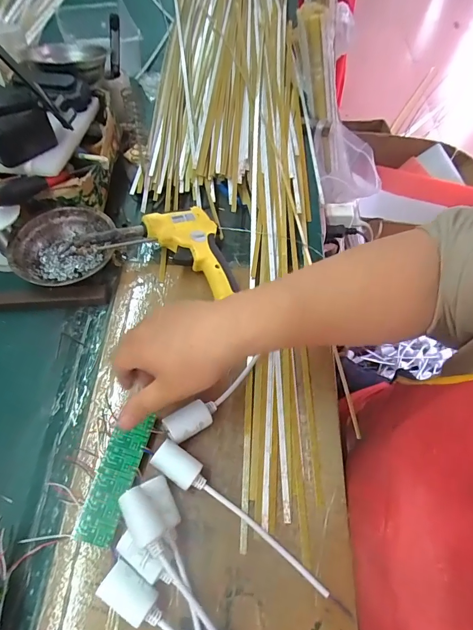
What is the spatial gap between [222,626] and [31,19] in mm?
1077

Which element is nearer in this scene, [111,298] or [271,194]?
[111,298]

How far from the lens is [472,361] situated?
297mm

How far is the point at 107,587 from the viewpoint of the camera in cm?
27.2

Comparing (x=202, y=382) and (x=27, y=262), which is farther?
(x=27, y=262)

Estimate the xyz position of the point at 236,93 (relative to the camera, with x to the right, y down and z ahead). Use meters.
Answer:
(-0.002, -0.353, 0.619)

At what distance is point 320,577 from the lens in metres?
0.298

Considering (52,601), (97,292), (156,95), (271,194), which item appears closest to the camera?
(52,601)

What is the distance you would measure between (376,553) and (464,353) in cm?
17.4

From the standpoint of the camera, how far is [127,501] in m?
0.280

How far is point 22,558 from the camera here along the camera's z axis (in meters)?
0.294

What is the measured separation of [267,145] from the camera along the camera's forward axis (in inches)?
21.90

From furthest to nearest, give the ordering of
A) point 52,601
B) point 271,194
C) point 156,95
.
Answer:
point 156,95
point 271,194
point 52,601

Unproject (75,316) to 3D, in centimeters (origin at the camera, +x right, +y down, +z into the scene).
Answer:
(-19.4, 0.3, 43.2)

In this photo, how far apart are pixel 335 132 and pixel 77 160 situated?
414 mm

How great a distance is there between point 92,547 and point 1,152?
1.401 ft

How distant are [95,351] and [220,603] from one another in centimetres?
27.6

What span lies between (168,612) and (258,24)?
0.970 metres

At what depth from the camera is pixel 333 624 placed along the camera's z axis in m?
0.283

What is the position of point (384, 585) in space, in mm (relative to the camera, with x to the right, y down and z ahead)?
(109, 202, 264)

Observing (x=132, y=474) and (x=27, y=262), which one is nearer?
(x=132, y=474)

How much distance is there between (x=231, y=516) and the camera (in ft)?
1.050

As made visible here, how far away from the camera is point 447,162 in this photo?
1077mm
